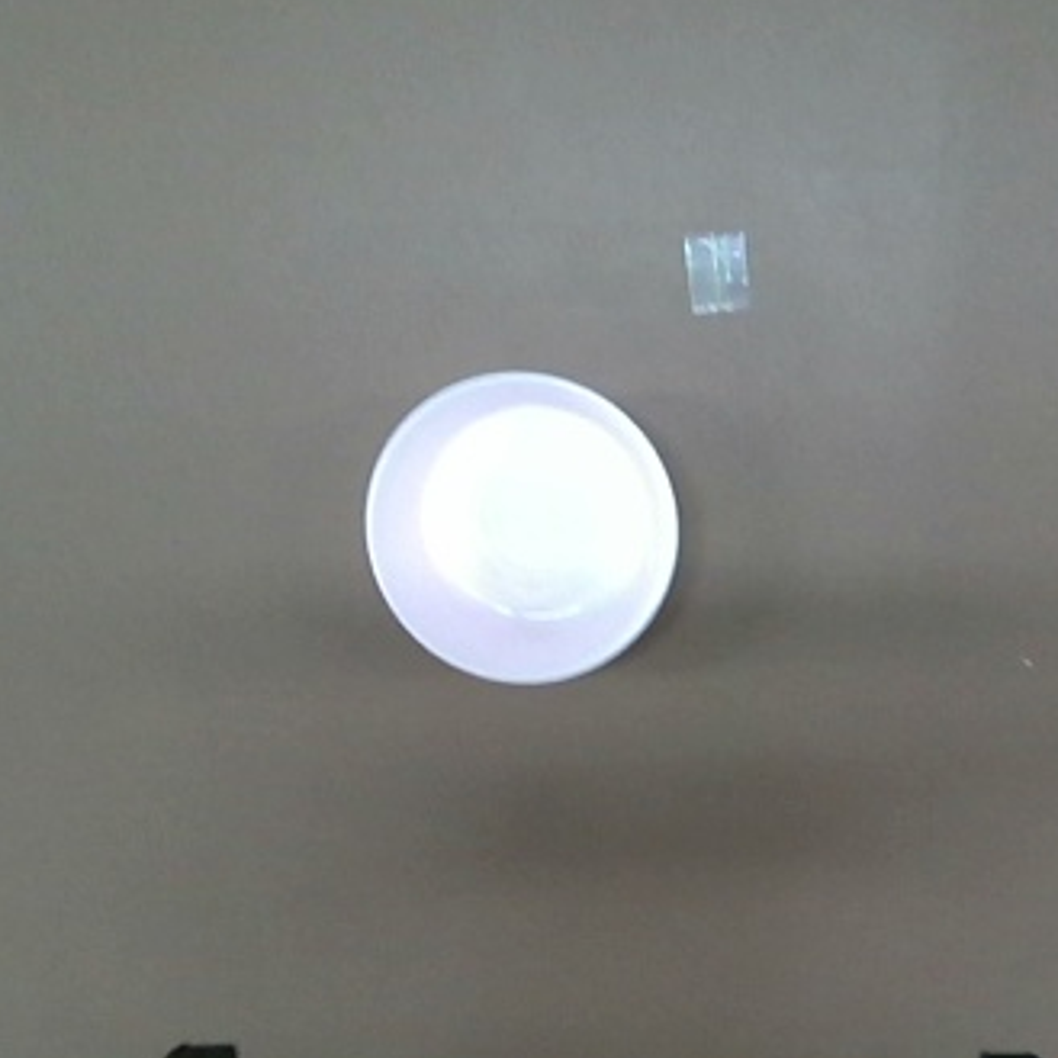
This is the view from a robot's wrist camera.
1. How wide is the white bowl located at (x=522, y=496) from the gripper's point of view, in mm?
122 millimetres
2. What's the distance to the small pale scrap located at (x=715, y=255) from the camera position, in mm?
Close to 502 millimetres.
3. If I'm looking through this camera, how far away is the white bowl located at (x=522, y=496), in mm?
Approximately 517 millimetres.
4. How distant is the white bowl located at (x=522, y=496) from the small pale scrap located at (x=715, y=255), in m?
Straight line: 0.13 metres.
